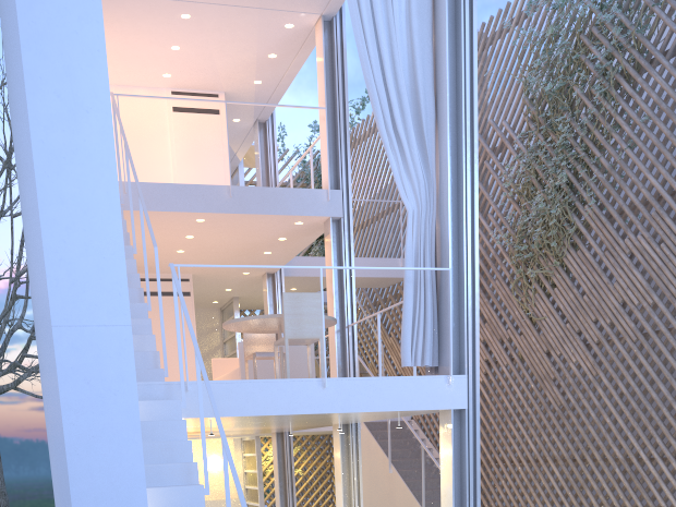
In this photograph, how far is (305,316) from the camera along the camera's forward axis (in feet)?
15.3

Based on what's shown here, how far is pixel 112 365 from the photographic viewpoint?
7.72ft

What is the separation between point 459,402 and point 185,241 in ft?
10.1

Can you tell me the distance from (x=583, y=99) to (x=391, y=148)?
241 cm

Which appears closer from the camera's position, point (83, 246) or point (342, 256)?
point (83, 246)

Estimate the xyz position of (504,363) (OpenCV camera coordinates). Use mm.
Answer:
(1307, 791, 7391)

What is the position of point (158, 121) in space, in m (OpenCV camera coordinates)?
(-1.34, -0.90, 7.80)

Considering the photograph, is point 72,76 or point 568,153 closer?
point 72,76

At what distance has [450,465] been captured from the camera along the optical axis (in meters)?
4.61

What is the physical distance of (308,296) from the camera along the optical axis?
4685 millimetres

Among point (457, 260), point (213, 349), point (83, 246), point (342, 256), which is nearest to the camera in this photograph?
point (83, 246)

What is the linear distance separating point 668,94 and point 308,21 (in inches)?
91.4

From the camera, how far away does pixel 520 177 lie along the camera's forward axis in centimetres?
756

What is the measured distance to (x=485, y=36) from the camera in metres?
8.19

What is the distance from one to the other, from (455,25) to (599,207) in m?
2.12

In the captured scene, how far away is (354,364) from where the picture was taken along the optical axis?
21.4 ft

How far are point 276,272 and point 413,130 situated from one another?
3547 mm

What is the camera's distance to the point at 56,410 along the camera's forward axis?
9.68ft

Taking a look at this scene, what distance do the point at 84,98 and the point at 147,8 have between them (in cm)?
435

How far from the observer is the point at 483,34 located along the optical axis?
27.7ft

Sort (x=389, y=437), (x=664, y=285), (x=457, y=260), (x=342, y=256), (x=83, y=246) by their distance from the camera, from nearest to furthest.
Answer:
(x=83, y=246), (x=457, y=260), (x=664, y=285), (x=342, y=256), (x=389, y=437)

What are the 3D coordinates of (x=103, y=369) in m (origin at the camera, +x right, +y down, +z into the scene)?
(-0.59, 0.26, 2.34)
